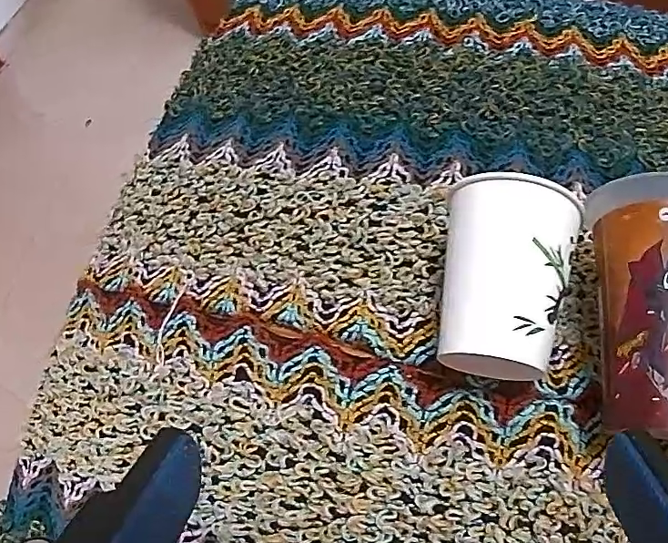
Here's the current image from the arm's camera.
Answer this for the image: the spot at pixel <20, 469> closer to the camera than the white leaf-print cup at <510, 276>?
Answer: no
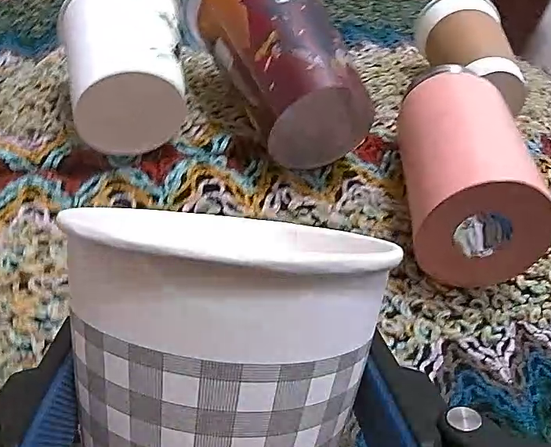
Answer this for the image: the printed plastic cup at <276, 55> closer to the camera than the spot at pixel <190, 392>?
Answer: no
